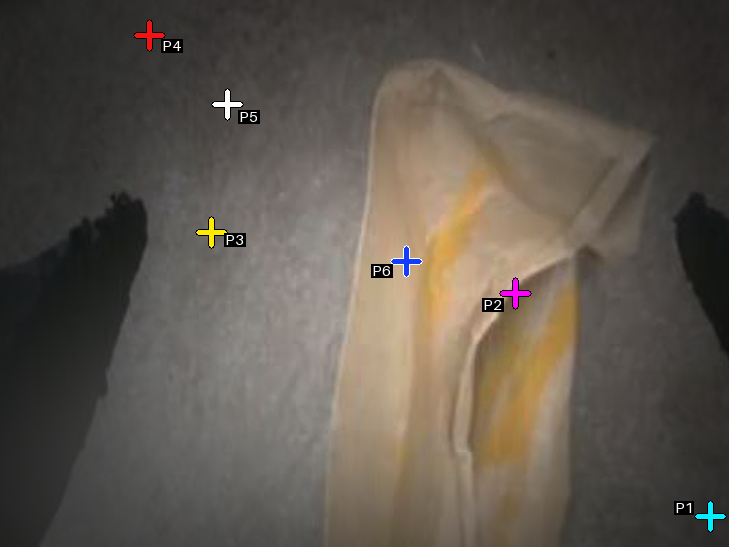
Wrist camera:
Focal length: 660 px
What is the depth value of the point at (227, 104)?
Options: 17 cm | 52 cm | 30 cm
30 cm

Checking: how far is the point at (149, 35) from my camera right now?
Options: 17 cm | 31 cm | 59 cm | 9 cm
31 cm

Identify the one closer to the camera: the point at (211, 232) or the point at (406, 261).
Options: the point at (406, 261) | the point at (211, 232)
the point at (406, 261)

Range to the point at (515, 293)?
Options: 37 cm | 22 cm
22 cm

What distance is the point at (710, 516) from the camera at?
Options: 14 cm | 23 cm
23 cm

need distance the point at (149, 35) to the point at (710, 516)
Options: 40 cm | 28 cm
28 cm

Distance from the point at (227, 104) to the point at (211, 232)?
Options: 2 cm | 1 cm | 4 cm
4 cm

